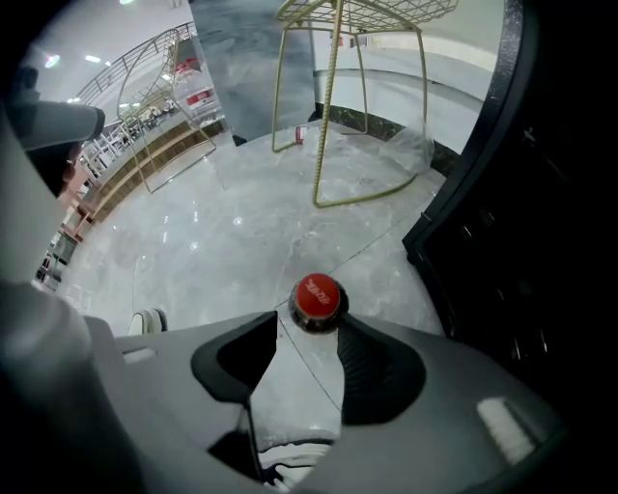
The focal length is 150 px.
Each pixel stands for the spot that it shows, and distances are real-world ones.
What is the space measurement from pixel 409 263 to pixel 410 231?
0.239ft

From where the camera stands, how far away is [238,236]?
321mm

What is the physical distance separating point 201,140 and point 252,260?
3.788ft

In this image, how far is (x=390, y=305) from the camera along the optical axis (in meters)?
0.22

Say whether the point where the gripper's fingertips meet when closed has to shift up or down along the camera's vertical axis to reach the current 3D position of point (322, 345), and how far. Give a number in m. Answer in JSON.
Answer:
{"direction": "down", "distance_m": 0.105}

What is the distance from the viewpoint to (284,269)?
0.27 meters

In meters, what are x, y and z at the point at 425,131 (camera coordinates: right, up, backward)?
(0.359, 0.339, -0.304)

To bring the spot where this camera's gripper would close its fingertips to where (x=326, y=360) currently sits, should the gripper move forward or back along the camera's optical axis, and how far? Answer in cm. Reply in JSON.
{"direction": "forward", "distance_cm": 7.9}

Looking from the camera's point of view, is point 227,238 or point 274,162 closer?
point 227,238

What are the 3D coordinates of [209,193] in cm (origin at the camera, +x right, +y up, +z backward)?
(-33.4, 17.1, -43.0)

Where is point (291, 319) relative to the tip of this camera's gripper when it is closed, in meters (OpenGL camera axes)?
(-0.019, -0.073, -0.117)

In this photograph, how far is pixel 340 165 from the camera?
16.92 inches

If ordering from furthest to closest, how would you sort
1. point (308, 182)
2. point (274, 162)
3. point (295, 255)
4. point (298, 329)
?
point (274, 162), point (308, 182), point (295, 255), point (298, 329)

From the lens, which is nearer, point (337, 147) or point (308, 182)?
point (308, 182)

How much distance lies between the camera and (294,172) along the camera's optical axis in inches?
16.99

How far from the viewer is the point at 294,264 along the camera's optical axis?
27.4 cm

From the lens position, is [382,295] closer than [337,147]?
Yes

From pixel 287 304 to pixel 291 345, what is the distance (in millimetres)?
68

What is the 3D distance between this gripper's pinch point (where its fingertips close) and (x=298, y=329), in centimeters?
13.6

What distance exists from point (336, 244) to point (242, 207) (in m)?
0.26

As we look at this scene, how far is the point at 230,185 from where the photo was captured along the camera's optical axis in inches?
17.08

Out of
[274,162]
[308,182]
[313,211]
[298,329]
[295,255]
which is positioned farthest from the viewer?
[274,162]

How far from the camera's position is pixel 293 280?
0.26 meters

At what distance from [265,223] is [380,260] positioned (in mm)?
263

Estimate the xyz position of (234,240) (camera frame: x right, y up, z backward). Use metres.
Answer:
(-0.168, 0.006, -0.316)

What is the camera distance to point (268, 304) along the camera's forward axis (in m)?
0.24

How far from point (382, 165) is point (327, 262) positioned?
394mm
